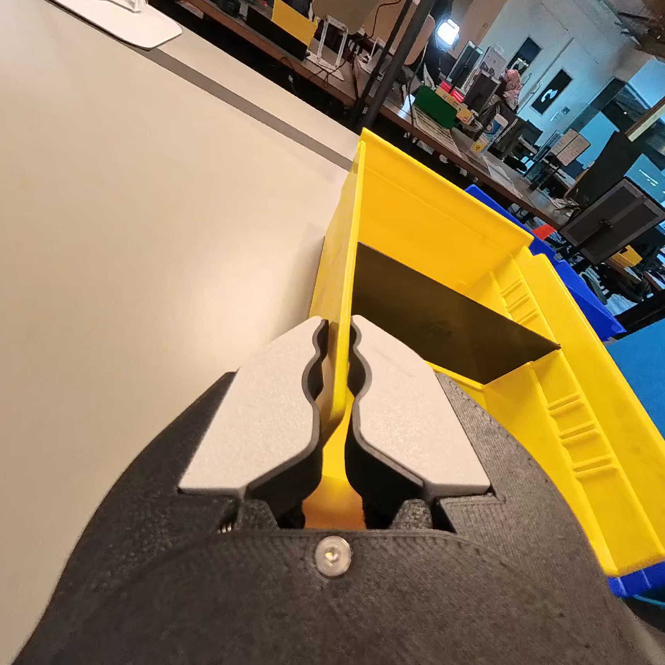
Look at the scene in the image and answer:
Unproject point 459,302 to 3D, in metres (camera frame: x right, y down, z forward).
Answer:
(0.098, -0.021, 0.234)

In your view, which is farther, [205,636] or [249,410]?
[249,410]

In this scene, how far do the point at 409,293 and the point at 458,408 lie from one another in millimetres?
158

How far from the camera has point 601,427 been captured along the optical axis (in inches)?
7.88

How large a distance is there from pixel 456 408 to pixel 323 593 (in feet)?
0.17

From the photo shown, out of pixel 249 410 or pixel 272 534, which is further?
pixel 249 410

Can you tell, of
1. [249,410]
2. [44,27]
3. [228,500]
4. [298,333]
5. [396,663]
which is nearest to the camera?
[396,663]

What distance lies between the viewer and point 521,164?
461.0 cm

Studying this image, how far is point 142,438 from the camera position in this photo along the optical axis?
15.4cm

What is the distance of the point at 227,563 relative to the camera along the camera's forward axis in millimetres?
48

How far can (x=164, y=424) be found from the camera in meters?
0.16

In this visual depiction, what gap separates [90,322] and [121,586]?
0.547 feet

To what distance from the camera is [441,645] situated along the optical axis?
3.9 cm

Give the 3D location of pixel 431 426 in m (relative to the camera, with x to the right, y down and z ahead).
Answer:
(0.025, 0.024, 0.076)

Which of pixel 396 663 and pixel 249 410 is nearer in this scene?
pixel 396 663

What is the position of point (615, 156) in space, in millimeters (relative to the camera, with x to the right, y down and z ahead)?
(1934, -1189, 2099)

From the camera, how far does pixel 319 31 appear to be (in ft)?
5.36

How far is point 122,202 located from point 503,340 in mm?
315

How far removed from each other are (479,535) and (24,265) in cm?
24.2

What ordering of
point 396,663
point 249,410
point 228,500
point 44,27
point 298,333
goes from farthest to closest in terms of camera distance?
1. point 44,27
2. point 298,333
3. point 249,410
4. point 228,500
5. point 396,663

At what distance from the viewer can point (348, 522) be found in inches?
6.42

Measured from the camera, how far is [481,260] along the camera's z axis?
1.138 ft

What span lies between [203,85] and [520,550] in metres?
0.54
